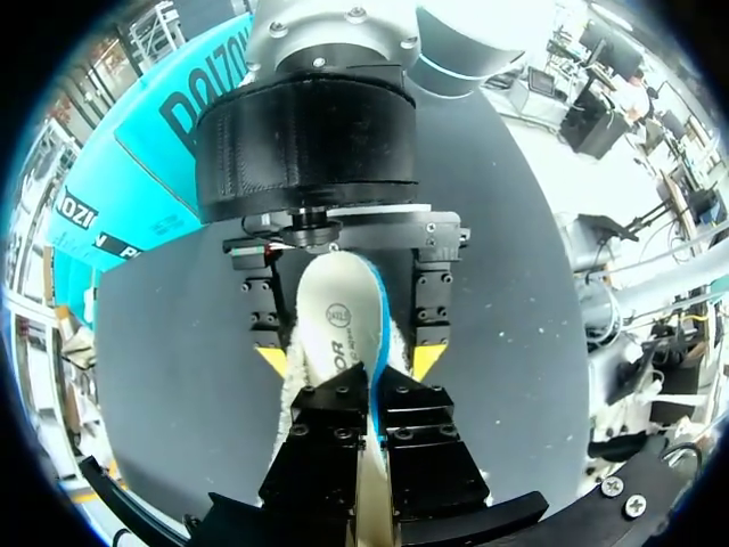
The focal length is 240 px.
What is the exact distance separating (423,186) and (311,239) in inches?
6.77

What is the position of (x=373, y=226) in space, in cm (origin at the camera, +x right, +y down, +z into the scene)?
(0.1, -2.4, 10.8)

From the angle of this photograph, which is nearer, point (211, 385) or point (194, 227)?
point (211, 385)

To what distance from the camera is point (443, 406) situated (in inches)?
2.89

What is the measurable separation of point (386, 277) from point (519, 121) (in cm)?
187.1

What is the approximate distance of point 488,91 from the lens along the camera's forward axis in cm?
124.0

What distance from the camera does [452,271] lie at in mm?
189

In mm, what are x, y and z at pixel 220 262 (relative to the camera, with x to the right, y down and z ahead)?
(-143, -16, 198)

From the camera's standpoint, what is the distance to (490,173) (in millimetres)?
220

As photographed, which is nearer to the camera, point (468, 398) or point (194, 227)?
point (468, 398)

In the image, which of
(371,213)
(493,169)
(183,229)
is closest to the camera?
(371,213)

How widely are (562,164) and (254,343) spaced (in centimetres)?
192.2

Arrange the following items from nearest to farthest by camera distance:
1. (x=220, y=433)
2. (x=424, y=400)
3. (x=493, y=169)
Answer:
1. (x=424, y=400)
2. (x=220, y=433)
3. (x=493, y=169)

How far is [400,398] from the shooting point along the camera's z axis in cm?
8.2

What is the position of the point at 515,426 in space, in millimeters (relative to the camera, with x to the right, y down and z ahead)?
(124, 126, 150)

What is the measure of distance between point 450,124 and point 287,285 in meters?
0.26

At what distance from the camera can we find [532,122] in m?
1.18

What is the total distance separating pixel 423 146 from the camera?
23.0 centimetres

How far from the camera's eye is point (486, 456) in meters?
0.14

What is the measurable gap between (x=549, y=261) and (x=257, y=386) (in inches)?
11.42

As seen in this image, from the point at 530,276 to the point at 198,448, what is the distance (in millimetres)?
359

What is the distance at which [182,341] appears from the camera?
0.18 m

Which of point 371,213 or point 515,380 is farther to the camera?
point 515,380
